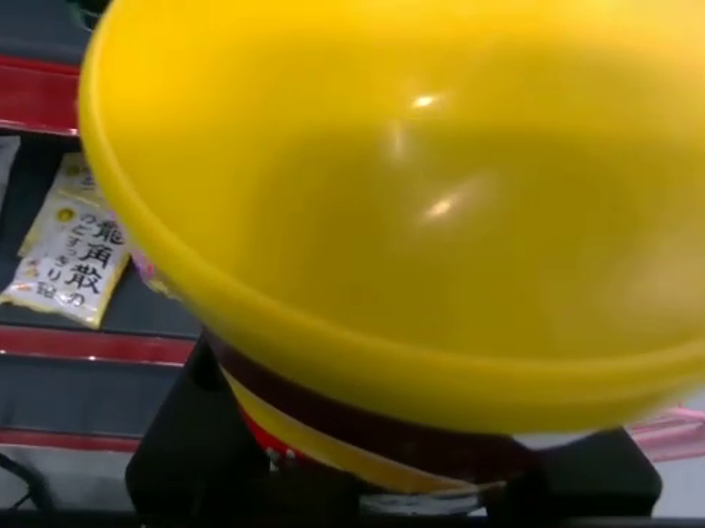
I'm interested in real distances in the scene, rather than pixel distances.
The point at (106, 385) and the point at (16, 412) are seventeen centimetres apart.
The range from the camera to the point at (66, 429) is ninety-one centimetres.
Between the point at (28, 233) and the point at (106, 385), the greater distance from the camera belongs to the point at (106, 385).
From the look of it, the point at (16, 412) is ninety centimetres from the camera.
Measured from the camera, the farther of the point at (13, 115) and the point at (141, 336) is the point at (141, 336).
